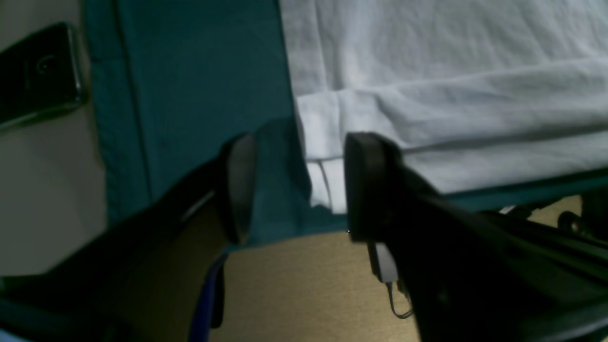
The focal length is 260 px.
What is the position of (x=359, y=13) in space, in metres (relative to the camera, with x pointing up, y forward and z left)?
(0.127, 0.204, -0.040)

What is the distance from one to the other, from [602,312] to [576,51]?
0.26 meters

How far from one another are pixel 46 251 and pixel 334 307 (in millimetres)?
803

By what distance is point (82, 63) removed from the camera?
0.705 ft

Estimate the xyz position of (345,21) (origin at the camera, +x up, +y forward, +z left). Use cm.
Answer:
(12.1, 20.4, -2.9)

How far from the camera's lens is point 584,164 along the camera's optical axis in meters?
0.20

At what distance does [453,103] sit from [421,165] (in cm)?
5.2

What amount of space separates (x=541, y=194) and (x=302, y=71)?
8.40 inches

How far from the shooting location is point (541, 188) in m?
0.20

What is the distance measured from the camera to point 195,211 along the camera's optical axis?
7.0cm

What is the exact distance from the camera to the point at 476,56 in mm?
199

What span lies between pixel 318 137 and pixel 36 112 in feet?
0.79

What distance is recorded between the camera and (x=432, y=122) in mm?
192

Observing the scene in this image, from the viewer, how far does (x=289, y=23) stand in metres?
0.21

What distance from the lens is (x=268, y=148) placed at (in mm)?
210

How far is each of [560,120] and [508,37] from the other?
0.249ft

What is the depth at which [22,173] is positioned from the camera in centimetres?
22.0

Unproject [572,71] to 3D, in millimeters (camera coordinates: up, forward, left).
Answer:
(79, 196, -204)
